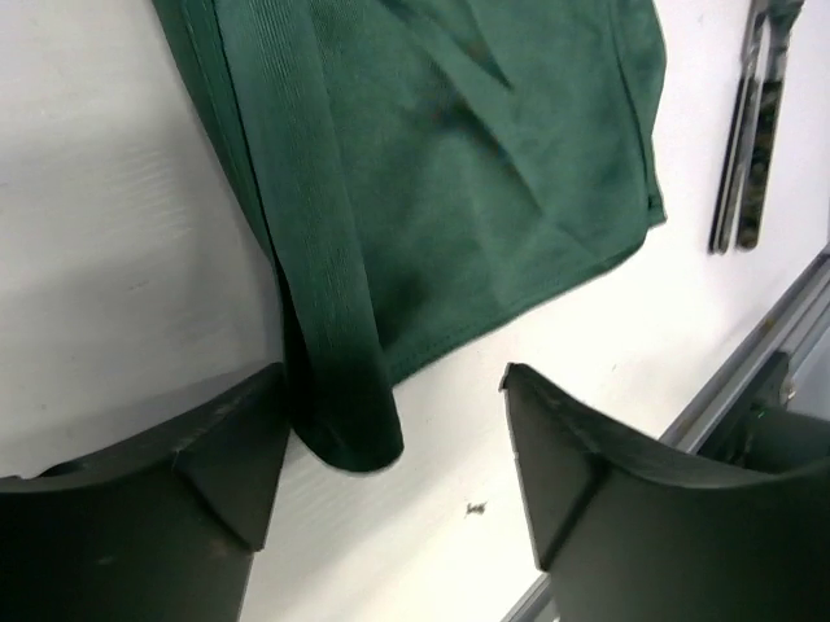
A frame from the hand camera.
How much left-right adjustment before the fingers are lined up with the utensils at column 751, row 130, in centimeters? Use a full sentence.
In the left-right direction, the utensils at column 751, row 130 is displaced from the claw by 23.1 cm right.
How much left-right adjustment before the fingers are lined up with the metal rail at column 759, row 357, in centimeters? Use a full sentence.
In the left-right direction, the metal rail at column 759, row 357 is displaced from the claw by 30.4 cm right.
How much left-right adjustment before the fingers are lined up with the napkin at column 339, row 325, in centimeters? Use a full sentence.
In the left-right direction, the napkin at column 339, row 325 is displaced from the claw by 1.6 cm left.
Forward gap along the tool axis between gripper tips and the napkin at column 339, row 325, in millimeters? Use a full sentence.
Counting only the direction the gripper points, the napkin at column 339, row 325 is ahead of the jaw tips by 7 mm.
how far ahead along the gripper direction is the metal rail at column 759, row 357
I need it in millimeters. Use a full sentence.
Along the gripper's pointing direction, the metal rail at column 759, row 357 lies ahead of the fingertips by 167 mm.
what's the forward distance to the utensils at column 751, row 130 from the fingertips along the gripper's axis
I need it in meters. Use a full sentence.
Along the gripper's pointing direction, the utensils at column 751, row 130 lies ahead of the fingertips by 0.229 m.
